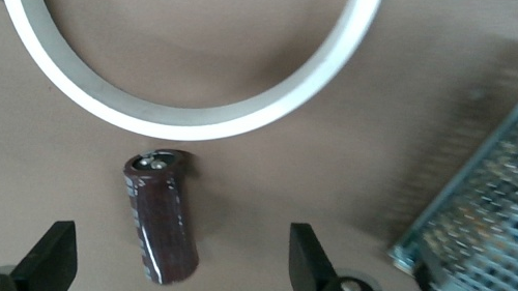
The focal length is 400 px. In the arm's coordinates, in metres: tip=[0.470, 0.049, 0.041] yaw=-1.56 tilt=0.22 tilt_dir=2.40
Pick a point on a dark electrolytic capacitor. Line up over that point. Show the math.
Dark electrolytic capacitor: pixel (154, 174)
Where the gripper would land: (201, 191)
Gap right in the image: about -0.019 m
Gap up in the image: about 0.018 m
Image right, in the arm's axes = (cos(yaw), sin(yaw)) = (cos(-1.56), sin(-1.56)) = (0.011, -1.000)
Image up, in the arm's axes = (-sin(yaw), cos(yaw)) = (1.000, 0.011)
Move = gap right * image right + gap up * image up = -0.019 * (0.011, -1.000) + 0.018 * (1.000, 0.011) = (0.018, 0.019) m
Goal = tip + move = (0.470, 0.049) + (0.018, 0.019) = (0.488, 0.068) m
Length of the move = sqrt(0.018^2 + 0.019^2) = 0.026 m
Already lined up (within 0.02 m)? 0.026 >= 0.02, so no
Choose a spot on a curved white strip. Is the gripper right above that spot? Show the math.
Curved white strip: pixel (119, 108)
Where the gripper would land: (201, 191)
Gap right in the image: about -0.033 m
Gap up in the image: about 0.050 m
Image right, in the arm's axes = (cos(yaw), sin(yaw)) = (cos(-1.56), sin(-1.56)) = (0.011, -1.000)
Image up, in the arm's axes = (-sin(yaw), cos(yaw)) = (1.000, 0.011)
Move = gap right * image right + gap up * image up = -0.033 * (0.011, -1.000) + 0.050 * (1.000, 0.011) = (0.050, 0.034) m
Goal = tip + move = (0.470, 0.049) + (0.050, 0.034) = (0.520, 0.083) m
Length of the move = sqrt(0.050^2 + 0.034^2) = 0.060 m
Lined up (within 0.02 m)? 0.060 >= 0.02, so no
